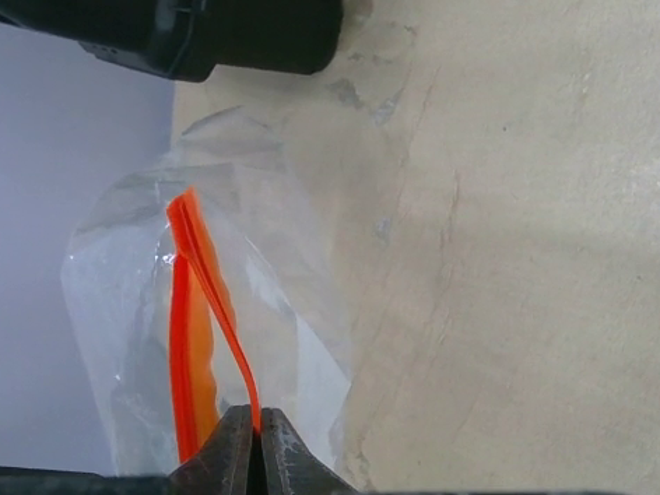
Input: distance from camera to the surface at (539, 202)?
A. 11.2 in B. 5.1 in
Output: A
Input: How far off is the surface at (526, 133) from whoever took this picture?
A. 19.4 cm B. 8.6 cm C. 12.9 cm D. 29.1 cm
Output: D
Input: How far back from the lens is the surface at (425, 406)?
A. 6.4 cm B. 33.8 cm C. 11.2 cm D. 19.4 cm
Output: B
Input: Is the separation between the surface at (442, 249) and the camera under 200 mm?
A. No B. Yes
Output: A
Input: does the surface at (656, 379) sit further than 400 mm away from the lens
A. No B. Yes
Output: A
